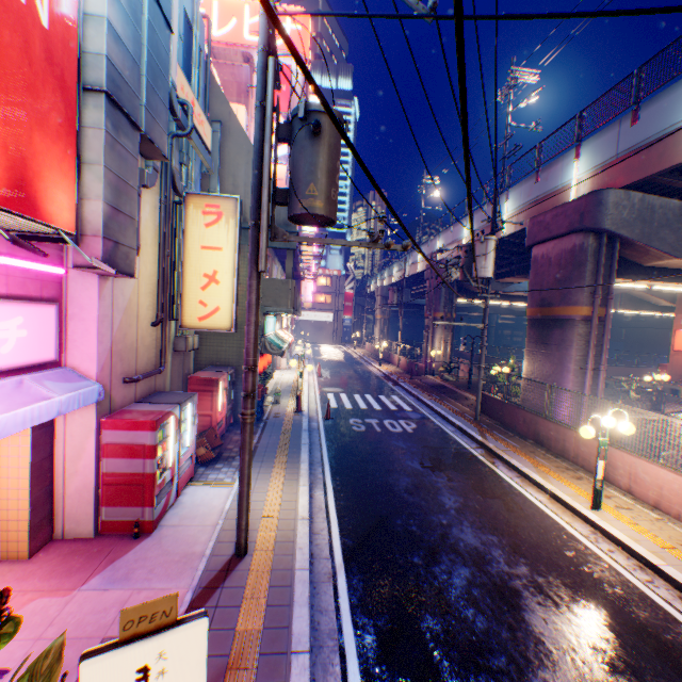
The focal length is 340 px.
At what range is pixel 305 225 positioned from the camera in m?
5.88

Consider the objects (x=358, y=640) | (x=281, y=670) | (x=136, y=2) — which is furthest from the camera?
(x=136, y=2)

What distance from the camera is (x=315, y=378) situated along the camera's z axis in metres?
24.2

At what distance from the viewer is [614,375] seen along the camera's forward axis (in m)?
33.9

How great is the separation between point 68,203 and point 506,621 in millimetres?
8465

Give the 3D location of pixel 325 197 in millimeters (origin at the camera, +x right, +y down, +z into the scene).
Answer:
(-235, -2182, 5191)

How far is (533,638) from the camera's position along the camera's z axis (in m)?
4.72

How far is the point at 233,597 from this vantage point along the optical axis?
4.86 metres

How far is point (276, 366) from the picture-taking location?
25.8m

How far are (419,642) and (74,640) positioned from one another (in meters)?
4.30

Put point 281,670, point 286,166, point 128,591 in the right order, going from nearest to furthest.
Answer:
point 281,670
point 128,591
point 286,166

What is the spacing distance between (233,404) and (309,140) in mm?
9935

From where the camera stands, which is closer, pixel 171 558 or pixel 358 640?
pixel 358 640

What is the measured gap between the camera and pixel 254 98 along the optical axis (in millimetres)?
32156

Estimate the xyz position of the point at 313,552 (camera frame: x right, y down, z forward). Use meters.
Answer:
(-0.49, 3.83, 6.17)

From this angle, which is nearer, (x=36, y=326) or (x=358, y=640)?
(x=358, y=640)

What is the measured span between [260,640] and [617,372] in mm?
41189

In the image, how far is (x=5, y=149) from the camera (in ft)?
11.7

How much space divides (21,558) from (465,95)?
8193 mm

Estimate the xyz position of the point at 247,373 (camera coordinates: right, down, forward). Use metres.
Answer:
(-1.50, 0.52, 5.50)

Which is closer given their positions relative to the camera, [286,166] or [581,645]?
[581,645]

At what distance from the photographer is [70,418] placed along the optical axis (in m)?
5.76

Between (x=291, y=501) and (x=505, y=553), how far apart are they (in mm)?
4368
